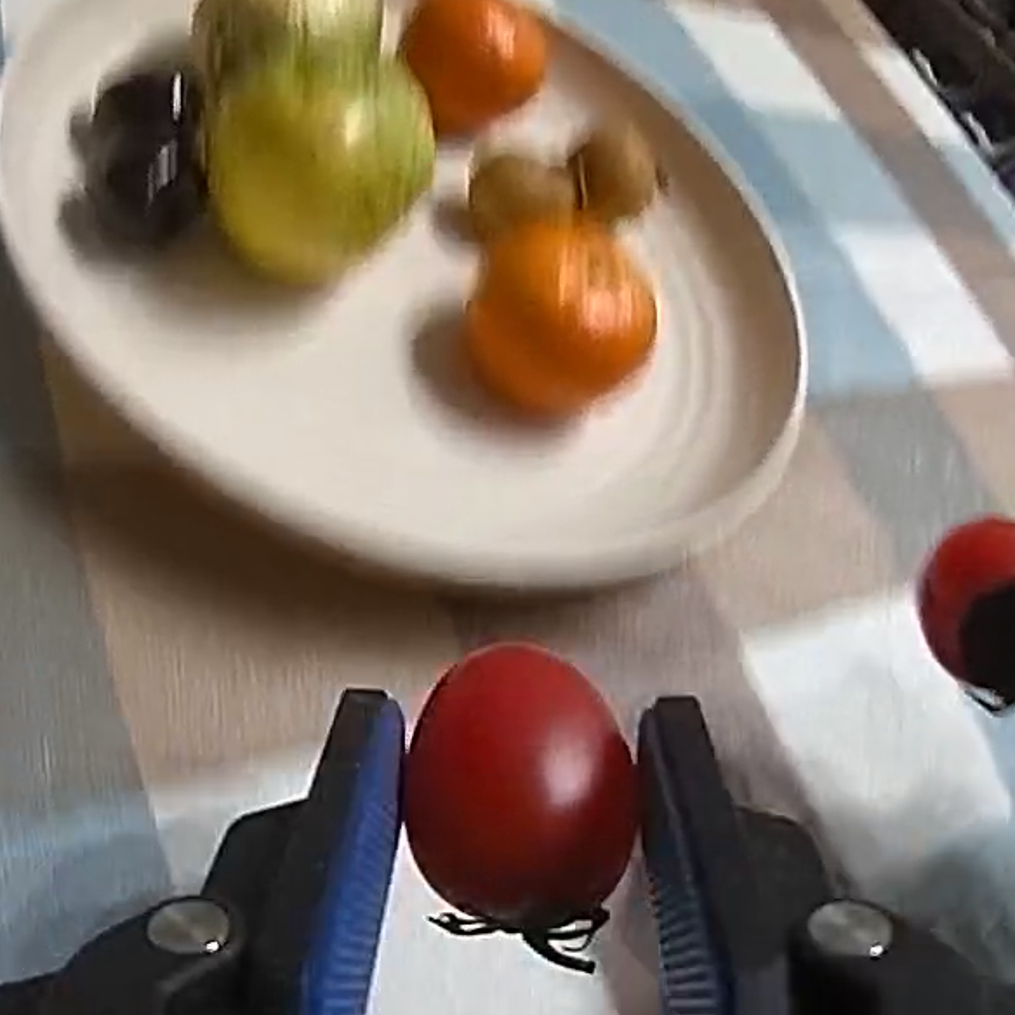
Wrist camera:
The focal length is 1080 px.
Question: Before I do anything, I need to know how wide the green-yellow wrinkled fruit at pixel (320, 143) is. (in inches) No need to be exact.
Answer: My estimate is 2 in.

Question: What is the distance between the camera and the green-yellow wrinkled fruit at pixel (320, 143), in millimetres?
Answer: Close to 230 mm.

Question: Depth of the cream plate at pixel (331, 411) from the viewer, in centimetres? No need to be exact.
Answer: About 25 cm.

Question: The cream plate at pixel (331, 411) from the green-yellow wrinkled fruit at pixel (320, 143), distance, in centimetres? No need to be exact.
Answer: Somewhere around 6 cm.

